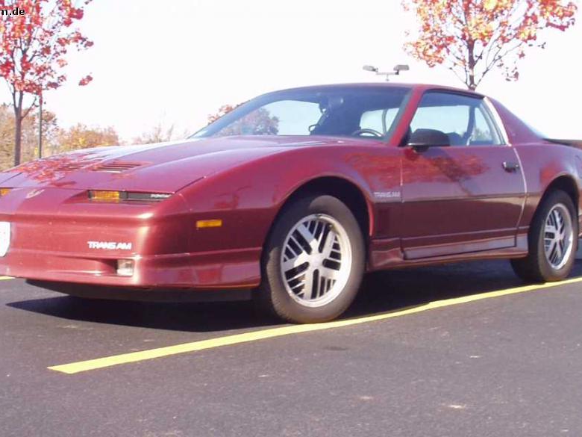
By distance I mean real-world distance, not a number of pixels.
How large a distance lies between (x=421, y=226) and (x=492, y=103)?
150 cm

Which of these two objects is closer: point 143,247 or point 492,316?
point 143,247

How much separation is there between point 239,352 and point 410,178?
1744 millimetres

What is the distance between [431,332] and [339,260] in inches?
24.9

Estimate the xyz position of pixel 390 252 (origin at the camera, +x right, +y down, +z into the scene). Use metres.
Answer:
(0.55, 0.19, 5.28)

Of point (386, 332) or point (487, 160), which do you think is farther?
point (487, 160)

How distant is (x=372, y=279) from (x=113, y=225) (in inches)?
112

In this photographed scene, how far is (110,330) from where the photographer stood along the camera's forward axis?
4.56 m

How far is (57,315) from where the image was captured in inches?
195

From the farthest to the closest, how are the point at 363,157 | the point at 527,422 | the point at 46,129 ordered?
the point at 46,129 → the point at 363,157 → the point at 527,422

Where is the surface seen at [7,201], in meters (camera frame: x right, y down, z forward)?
(-1.41, -0.09, 4.68)

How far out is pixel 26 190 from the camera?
469cm

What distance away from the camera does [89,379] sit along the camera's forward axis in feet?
11.8

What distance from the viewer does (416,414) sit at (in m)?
3.25

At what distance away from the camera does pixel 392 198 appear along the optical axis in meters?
5.24

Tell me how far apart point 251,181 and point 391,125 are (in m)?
1.35

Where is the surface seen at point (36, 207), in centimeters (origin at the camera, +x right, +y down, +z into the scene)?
(-121, -5, 449)

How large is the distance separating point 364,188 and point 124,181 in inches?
52.3

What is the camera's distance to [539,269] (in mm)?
6525

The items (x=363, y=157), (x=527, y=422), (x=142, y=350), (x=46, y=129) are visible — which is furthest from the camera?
(x=46, y=129)

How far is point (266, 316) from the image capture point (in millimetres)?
4843

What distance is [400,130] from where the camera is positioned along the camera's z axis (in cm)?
551

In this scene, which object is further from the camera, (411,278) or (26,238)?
(411,278)
